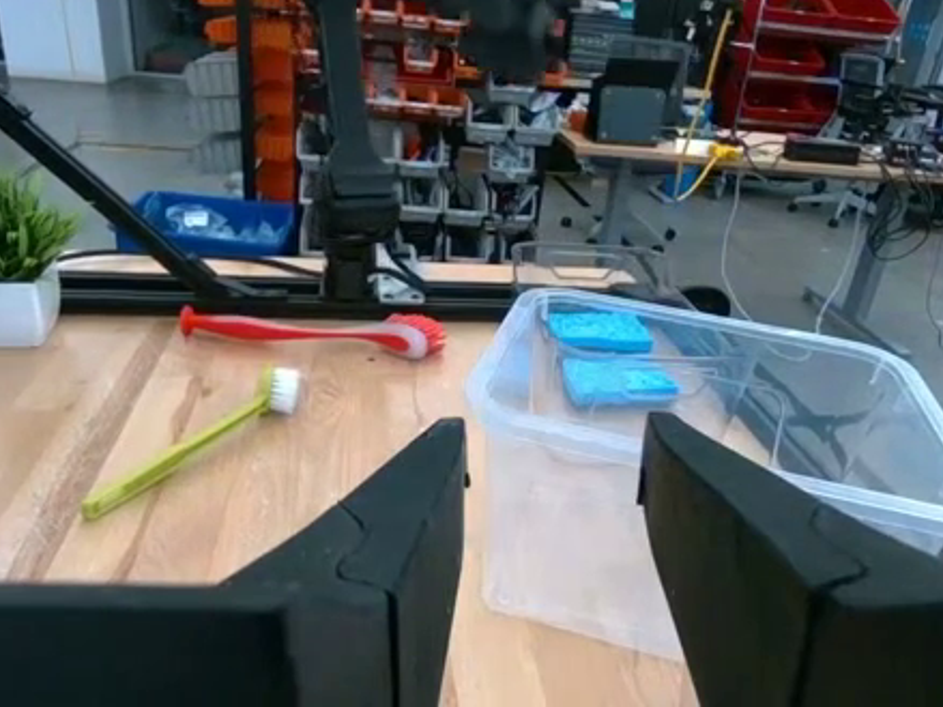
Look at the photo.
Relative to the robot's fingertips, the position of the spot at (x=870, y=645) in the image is lower.
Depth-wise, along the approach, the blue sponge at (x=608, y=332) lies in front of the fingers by 37.0 centimeters.
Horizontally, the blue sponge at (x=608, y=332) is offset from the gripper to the right.
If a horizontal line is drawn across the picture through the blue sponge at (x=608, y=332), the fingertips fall below it.
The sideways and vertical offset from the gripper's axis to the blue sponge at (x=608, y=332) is 8.1 centimeters to the right and 12.5 centimeters down.
